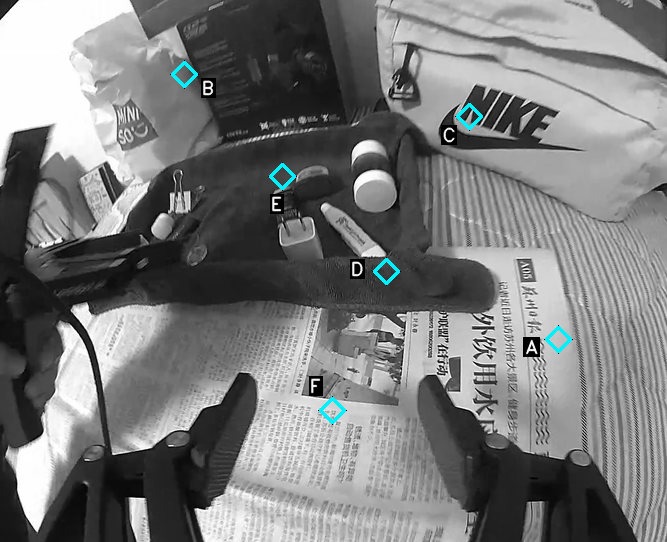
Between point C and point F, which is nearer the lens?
point F
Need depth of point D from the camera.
0.183 m
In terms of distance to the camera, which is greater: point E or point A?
point E
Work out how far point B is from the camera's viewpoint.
0.363 m
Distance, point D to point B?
0.443 m
